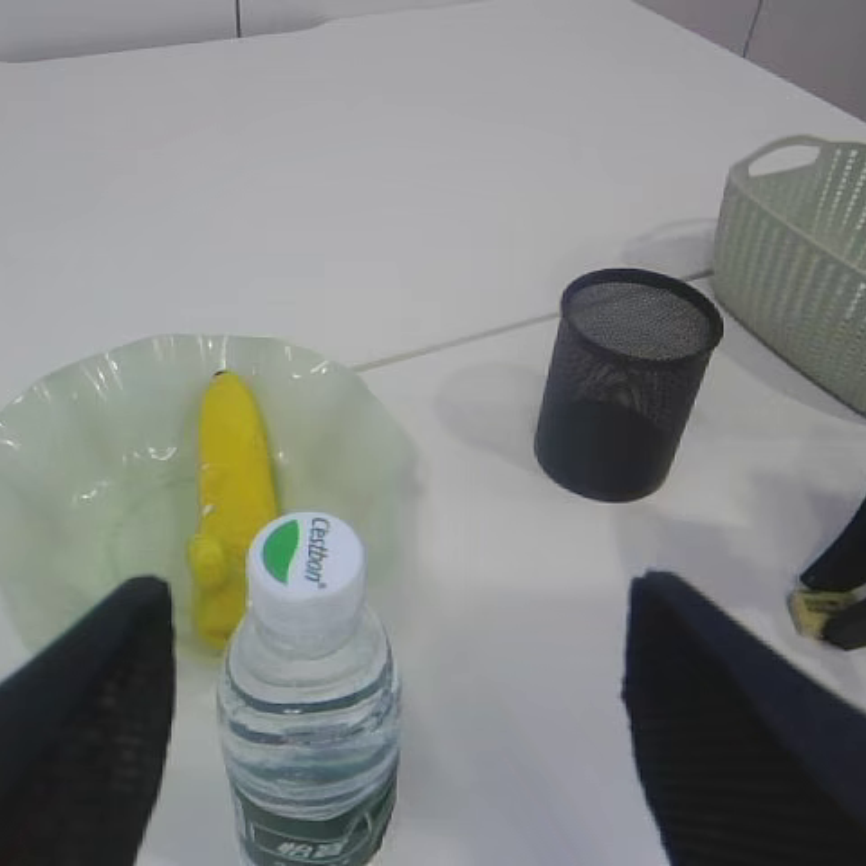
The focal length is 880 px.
Input: In 'the banana is ___ the camera than the bottle seen at (307, 690)', which phrase, farther from or closer to, would make the sentence right?
Output: farther from
Input: I want a half-size crop that includes the banana. Which half do I discard, left or right?
Output: right
Input: Relative to the basket seen at (861, 221), is the camera's pointing error a rightward one?
Output: no
Input: If a grayscale depth render shows close things white and distant things black, which would be blacker, the banana or the white cap seen at (307, 558)?
Output: the banana
